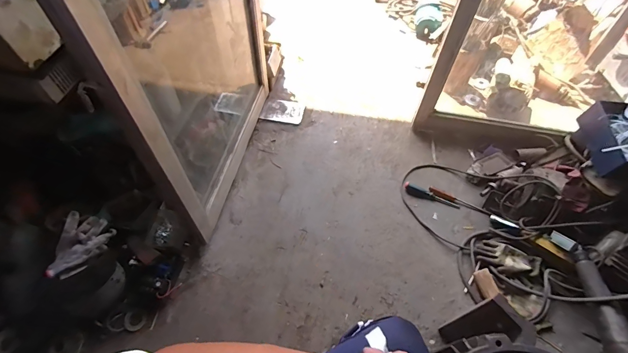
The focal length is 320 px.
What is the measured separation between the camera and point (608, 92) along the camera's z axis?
60.52 inches

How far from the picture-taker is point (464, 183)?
50.10 inches

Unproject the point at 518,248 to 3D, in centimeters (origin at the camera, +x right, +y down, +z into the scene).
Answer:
(69.2, 24.3, 110.0)

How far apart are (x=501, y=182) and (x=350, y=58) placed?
42.07 inches

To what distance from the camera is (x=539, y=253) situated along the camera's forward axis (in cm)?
106.0

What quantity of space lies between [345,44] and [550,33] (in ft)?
3.543

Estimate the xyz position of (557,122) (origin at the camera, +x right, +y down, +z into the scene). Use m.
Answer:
(1.201, -0.268, 1.600)

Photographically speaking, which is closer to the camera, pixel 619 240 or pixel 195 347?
pixel 195 347

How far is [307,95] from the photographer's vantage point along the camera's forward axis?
5.193 ft

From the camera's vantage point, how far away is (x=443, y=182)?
4.198ft

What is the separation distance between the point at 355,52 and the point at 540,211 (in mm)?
1285

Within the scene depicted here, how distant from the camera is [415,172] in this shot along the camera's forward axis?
130.6 centimetres

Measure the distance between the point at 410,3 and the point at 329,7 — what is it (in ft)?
1.737

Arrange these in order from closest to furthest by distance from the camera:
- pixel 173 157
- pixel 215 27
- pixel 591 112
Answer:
pixel 173 157 < pixel 591 112 < pixel 215 27

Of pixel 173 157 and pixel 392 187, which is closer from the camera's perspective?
pixel 173 157

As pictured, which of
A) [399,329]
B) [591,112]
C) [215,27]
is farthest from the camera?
[215,27]

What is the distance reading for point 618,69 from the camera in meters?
1.430

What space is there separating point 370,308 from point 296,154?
26.13 inches

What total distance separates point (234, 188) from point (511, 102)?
1.240 m

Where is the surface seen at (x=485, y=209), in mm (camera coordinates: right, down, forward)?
(630, 122, 1194)

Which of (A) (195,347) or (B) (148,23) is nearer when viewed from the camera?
(A) (195,347)

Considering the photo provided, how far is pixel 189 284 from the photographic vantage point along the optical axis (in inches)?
40.42

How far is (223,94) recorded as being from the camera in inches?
59.46
